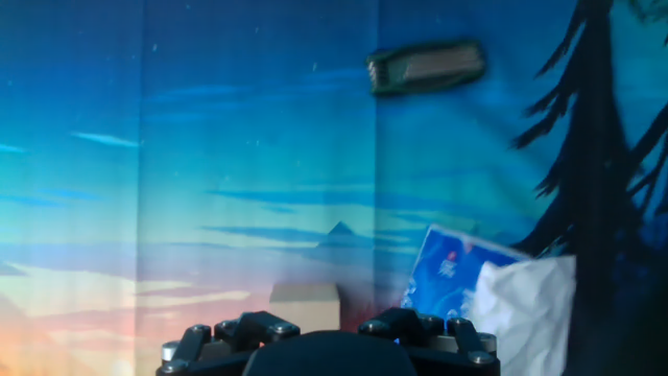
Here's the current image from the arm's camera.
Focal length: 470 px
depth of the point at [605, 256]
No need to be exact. About 18in
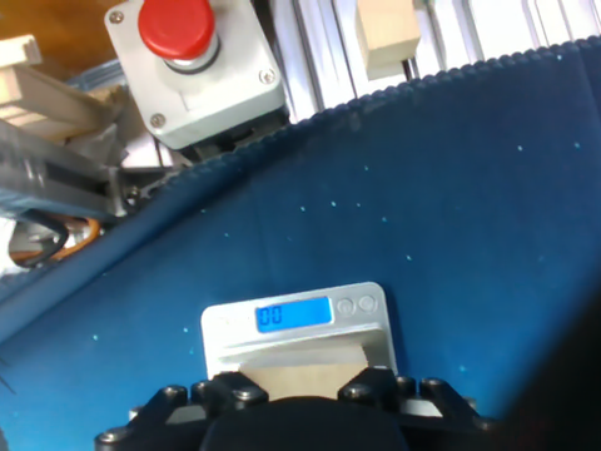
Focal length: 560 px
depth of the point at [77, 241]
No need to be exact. About 13in
